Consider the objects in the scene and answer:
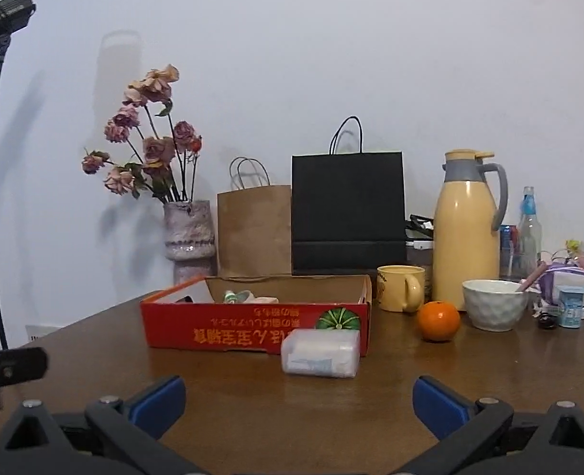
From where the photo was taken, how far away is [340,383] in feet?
1.178

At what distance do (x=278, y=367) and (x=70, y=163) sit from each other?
112.0cm

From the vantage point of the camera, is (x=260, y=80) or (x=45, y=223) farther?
(x=45, y=223)

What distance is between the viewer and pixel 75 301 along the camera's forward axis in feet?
3.643

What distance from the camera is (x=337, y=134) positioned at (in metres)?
0.887

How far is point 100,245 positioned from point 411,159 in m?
0.983

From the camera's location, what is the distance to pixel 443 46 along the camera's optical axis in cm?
81.9

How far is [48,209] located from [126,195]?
40.8 cm

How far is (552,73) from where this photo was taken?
0.749 m

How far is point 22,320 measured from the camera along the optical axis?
119.2 centimetres

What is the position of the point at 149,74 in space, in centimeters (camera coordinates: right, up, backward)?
(-29.6, 35.4, -65.6)

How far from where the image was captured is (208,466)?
0.222 metres

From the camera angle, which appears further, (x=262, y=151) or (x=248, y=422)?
(x=262, y=151)

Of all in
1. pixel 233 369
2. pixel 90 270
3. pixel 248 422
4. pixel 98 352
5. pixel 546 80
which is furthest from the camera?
pixel 90 270

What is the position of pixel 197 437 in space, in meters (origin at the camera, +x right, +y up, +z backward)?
(-0.082, -0.167, -0.261)

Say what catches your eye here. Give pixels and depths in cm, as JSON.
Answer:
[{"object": "flower vase", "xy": [190, 241], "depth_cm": 86.4}, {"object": "white bowl", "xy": [493, 304], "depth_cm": 47.2}, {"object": "red cardboard box", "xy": [252, 327], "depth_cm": 45.4}, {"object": "yellow thermos", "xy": [467, 241], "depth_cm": 60.7}, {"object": "orange", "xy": [438, 321], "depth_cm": 45.4}, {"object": "black bag", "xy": [347, 212], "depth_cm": 78.6}]

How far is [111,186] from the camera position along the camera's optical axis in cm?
78.6

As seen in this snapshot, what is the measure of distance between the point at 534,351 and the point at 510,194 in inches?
21.64
